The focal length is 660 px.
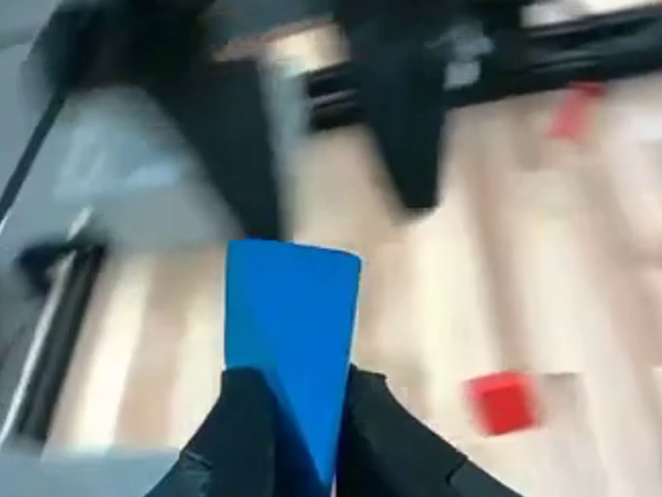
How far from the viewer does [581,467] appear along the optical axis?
0.377 m

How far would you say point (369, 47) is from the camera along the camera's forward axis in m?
0.144

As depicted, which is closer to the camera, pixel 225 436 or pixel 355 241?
pixel 225 436

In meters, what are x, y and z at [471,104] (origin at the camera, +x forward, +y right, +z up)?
(0.610, 0.122, 0.126)

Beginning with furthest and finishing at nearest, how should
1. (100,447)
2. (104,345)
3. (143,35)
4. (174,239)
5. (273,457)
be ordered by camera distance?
1. (174,239)
2. (104,345)
3. (100,447)
4. (143,35)
5. (273,457)

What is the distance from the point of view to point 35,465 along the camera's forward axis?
38.5 cm

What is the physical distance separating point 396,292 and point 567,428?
14.7 centimetres

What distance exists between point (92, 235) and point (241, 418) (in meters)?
0.512

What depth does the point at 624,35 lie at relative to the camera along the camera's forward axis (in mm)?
608

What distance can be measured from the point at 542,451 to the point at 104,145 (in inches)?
17.44

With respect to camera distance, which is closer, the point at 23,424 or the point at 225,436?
the point at 225,436

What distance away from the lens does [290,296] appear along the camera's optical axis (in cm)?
11.2

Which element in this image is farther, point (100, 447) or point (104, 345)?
point (104, 345)

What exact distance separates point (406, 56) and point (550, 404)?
1.033 ft

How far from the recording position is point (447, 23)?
152mm

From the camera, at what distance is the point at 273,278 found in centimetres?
11.4

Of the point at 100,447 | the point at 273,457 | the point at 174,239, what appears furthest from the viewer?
the point at 174,239

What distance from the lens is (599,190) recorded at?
1.683ft

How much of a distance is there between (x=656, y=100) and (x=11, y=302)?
5.629 feet

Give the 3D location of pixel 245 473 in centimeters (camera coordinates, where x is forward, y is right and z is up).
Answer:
(6.9, -0.9, -2.4)

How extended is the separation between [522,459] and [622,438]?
55 millimetres

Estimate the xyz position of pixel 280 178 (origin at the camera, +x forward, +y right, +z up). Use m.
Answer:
(0.199, -0.016, 0.021)

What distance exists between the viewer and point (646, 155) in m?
0.526
